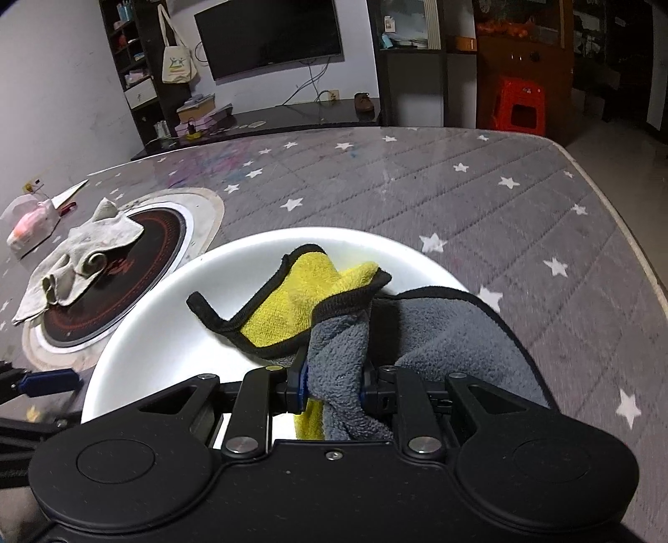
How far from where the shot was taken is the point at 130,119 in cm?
193.5

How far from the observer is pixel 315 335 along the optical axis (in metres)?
0.11

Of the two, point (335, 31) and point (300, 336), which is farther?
point (335, 31)

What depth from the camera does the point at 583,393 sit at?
0.13 m

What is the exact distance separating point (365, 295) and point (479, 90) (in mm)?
2144

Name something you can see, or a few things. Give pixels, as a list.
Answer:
- yellow-and-grey cloth (317,304)

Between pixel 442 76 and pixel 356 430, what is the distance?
6.288 ft

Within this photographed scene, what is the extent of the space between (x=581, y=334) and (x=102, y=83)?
9.336 feet

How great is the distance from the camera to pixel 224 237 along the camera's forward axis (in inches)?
11.41

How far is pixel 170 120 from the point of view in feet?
6.58

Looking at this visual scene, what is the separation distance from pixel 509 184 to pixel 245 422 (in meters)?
0.34

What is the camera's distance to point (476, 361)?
0.11 metres

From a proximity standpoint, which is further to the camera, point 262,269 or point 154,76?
point 154,76

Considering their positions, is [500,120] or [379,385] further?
[500,120]

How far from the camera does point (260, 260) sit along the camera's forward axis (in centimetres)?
20.4

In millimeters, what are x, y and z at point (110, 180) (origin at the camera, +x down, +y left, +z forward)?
(-218, 507, 552)

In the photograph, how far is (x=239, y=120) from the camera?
2028 millimetres

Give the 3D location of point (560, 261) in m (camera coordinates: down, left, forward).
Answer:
(-0.013, -0.183, 0.204)
